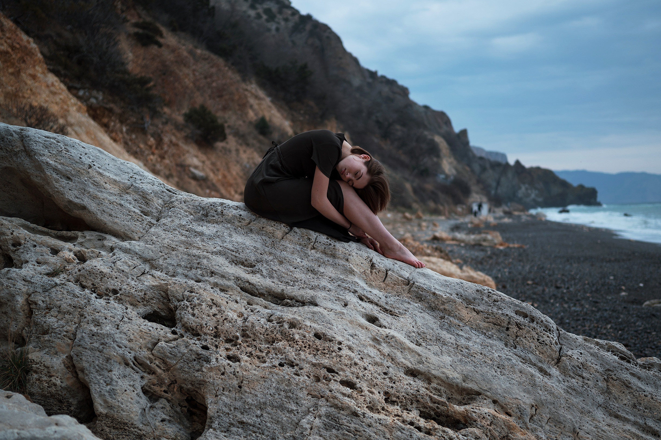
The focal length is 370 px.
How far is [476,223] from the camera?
112 ft

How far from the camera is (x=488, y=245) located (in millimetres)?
19317

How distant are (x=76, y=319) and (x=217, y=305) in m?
1.10

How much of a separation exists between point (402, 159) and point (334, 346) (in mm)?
45892

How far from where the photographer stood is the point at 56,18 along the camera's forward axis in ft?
46.5

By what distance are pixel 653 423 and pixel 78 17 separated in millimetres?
19967

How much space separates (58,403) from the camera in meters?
2.84

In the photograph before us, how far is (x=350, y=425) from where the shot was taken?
8.90 ft

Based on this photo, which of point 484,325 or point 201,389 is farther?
point 484,325

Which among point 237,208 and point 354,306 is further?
point 237,208

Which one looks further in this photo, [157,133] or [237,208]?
[157,133]

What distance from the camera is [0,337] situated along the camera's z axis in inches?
121

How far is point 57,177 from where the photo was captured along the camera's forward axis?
368cm

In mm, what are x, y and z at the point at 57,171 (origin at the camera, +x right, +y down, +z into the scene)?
(-2728, -483, 3695)

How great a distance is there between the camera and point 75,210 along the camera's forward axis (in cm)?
373

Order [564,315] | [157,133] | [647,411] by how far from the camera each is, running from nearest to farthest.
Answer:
[647,411] → [564,315] → [157,133]

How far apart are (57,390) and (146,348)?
671 mm

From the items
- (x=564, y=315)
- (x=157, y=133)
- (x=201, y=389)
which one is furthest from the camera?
(x=157, y=133)

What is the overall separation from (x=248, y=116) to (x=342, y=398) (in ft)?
76.8

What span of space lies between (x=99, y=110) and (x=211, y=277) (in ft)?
43.8

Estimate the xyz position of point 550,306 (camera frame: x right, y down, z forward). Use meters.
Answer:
(5.72, 2.24, 9.46)

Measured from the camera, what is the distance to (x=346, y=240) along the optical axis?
13.5 feet

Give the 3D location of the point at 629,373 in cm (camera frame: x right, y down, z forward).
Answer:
(296, 152, 358)
